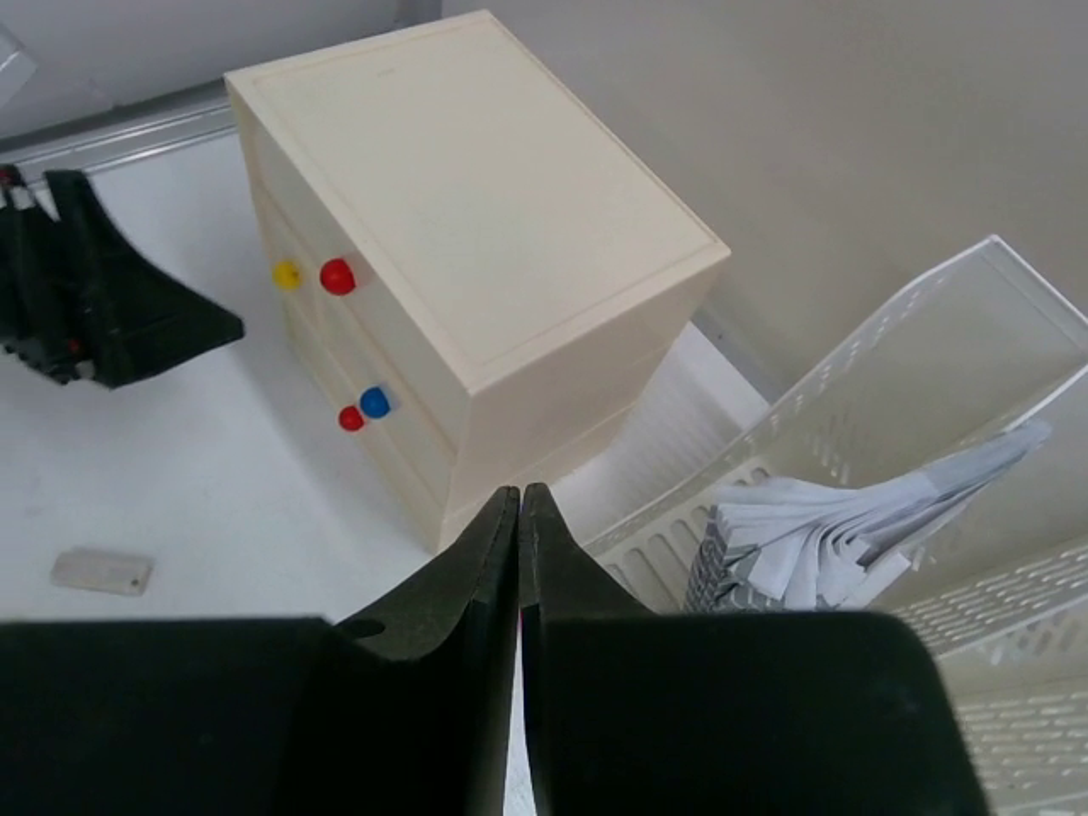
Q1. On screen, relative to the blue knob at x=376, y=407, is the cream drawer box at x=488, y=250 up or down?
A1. up

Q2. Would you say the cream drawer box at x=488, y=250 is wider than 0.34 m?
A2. no

